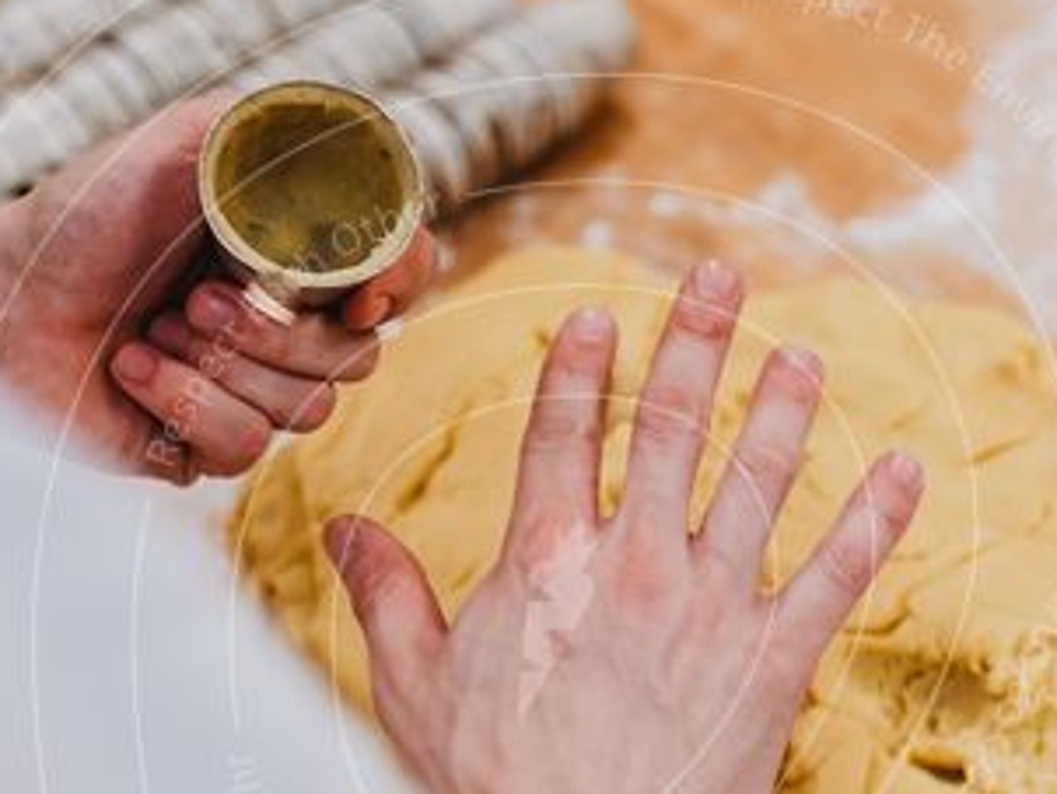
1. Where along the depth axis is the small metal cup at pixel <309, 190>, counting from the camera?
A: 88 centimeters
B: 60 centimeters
A: 88 centimeters
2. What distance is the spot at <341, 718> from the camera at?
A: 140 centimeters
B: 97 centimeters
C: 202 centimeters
B: 97 centimeters
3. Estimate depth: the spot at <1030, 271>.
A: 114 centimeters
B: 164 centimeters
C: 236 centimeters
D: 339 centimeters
A: 114 centimeters
